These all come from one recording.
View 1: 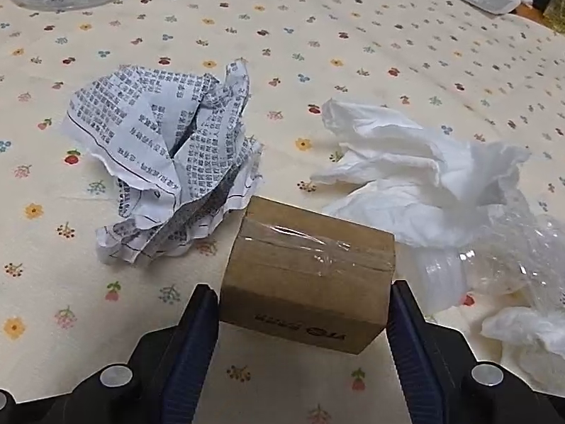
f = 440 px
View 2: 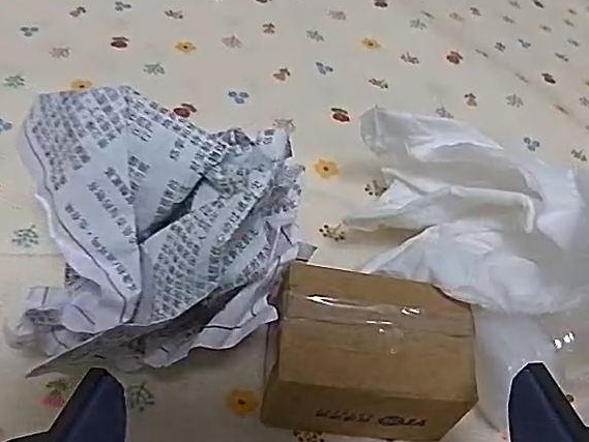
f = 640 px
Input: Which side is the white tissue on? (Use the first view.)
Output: Right
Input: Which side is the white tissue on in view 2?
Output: Right
